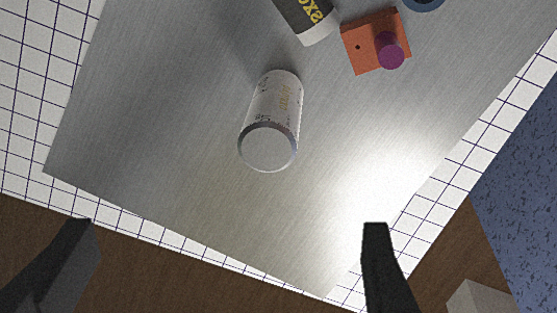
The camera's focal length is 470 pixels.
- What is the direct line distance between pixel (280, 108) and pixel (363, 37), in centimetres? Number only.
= 11.8
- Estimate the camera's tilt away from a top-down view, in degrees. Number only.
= 32
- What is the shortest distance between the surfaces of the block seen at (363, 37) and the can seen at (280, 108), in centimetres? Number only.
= 6.0
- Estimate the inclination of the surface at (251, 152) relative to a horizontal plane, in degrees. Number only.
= 0
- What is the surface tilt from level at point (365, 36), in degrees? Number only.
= 0
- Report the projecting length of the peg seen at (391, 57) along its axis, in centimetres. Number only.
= 4.6
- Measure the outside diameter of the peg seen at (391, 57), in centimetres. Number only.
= 2.5
